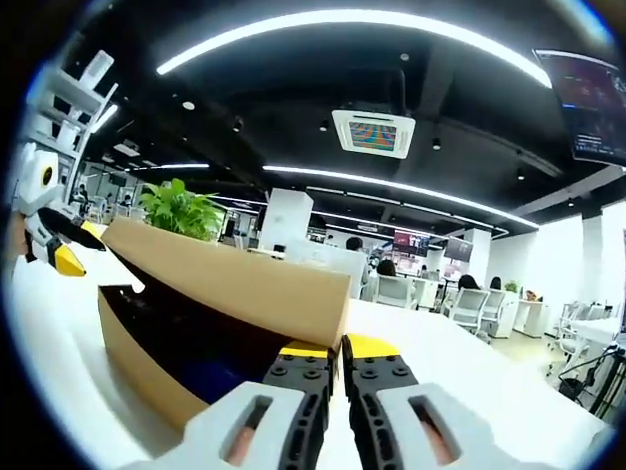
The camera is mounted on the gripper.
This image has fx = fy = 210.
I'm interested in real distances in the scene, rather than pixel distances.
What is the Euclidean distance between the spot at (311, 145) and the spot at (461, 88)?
Around 2.44 m
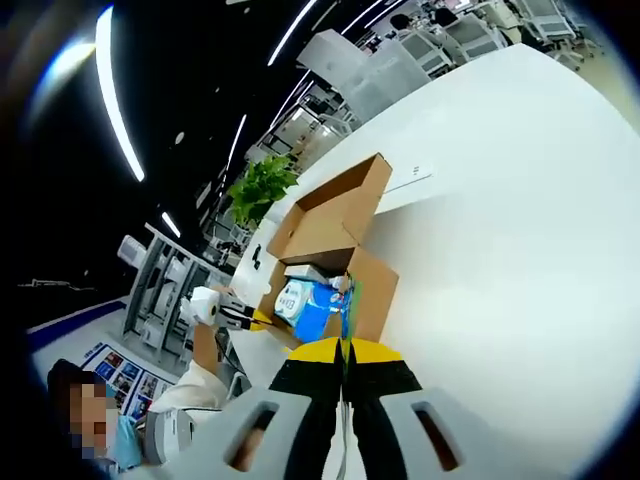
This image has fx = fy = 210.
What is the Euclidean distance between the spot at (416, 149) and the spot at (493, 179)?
Around 0.22 m
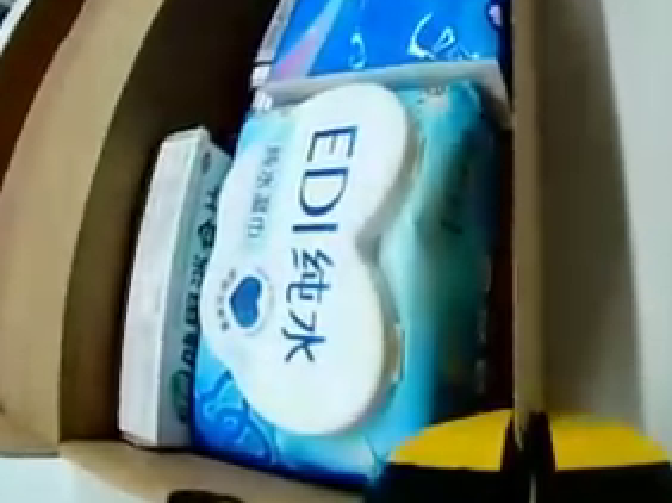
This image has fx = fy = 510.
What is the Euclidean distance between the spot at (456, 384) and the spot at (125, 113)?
Around 0.16 m
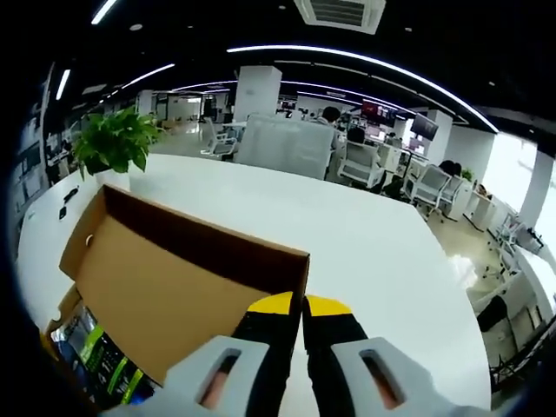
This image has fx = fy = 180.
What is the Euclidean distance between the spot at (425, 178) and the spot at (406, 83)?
Around 3.32 m
